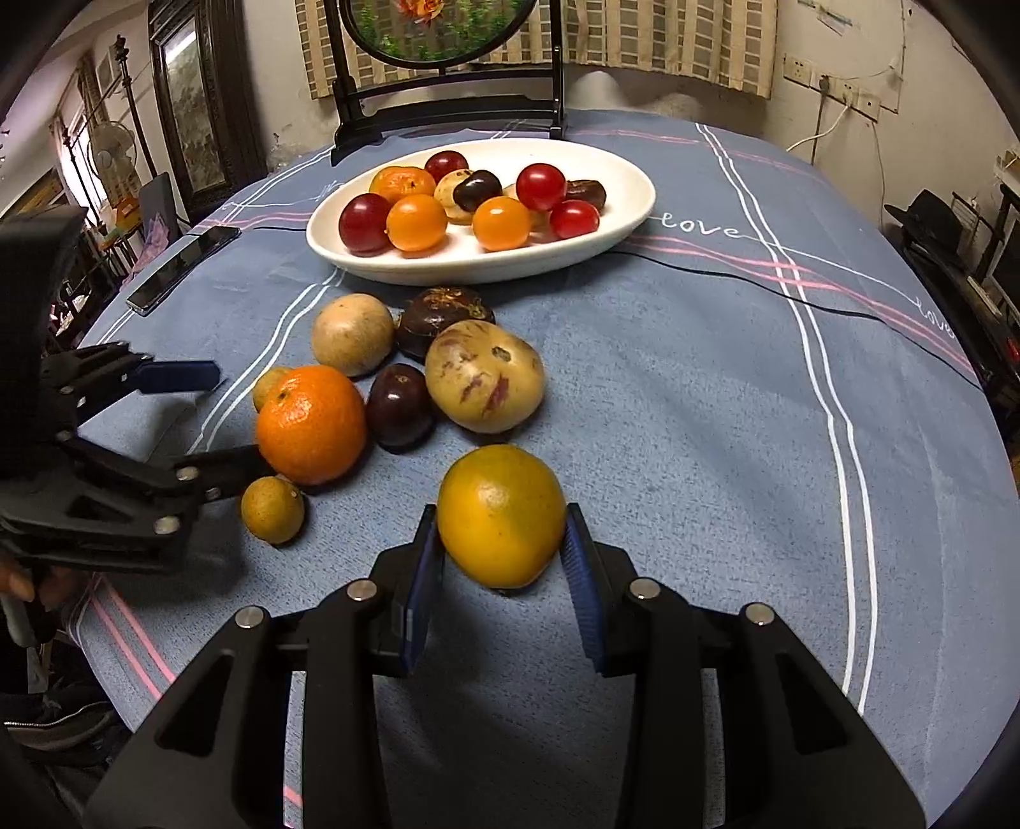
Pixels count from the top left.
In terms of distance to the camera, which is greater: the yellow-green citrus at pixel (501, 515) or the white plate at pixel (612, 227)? white plate
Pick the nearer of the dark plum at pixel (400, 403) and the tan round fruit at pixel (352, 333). dark plum
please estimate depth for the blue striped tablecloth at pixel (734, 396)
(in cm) 15.3
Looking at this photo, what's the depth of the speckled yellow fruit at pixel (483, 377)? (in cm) 13.1
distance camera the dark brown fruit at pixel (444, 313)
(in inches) 6.6
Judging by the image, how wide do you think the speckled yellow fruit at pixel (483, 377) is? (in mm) 46
